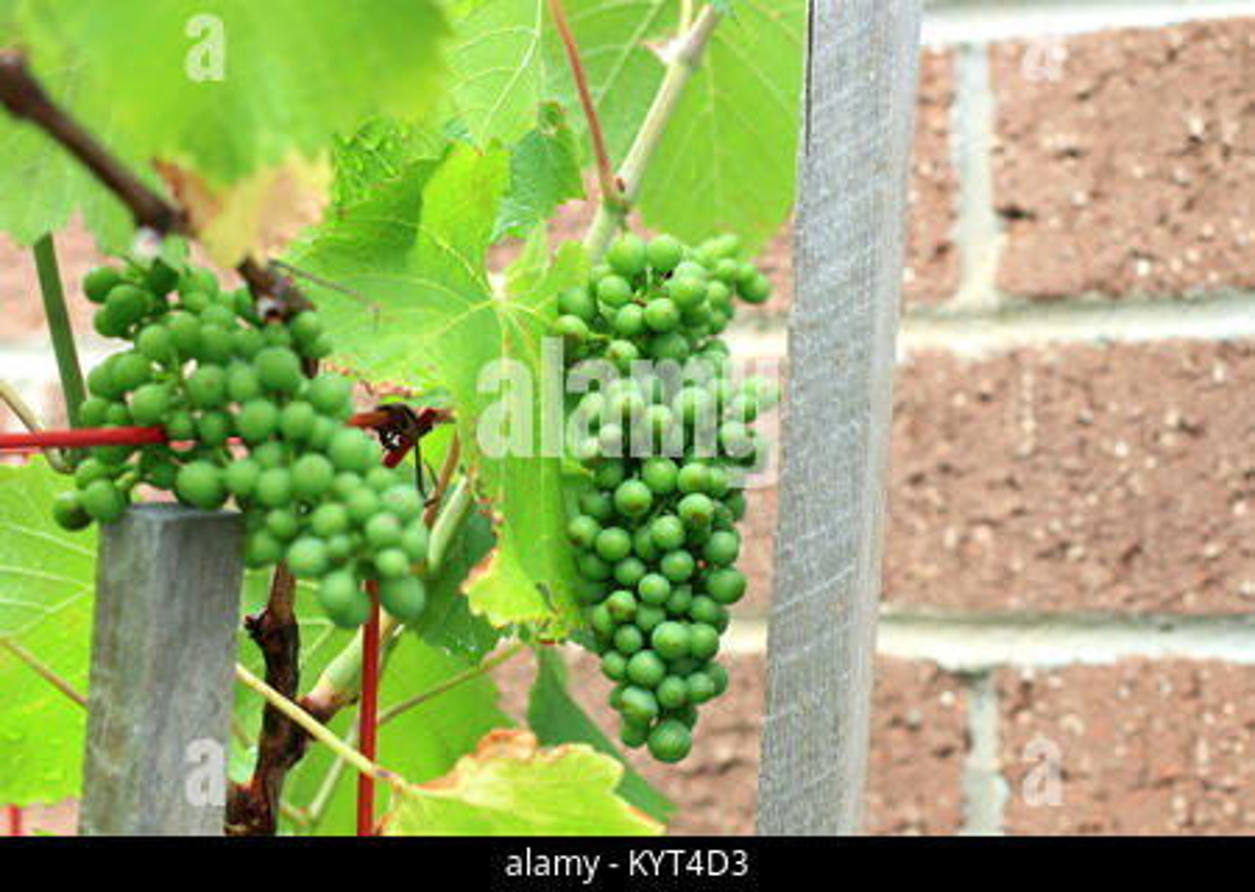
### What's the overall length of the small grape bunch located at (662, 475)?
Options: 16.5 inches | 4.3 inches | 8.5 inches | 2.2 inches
4.3 inches

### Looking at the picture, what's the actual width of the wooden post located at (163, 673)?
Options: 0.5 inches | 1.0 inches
1.0 inches

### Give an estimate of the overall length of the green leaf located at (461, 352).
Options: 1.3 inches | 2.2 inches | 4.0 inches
4.0 inches

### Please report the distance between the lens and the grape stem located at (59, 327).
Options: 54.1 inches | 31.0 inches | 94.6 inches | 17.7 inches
17.7 inches

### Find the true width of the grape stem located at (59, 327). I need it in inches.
0.2 inches

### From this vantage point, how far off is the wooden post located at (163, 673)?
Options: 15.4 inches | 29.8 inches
15.4 inches

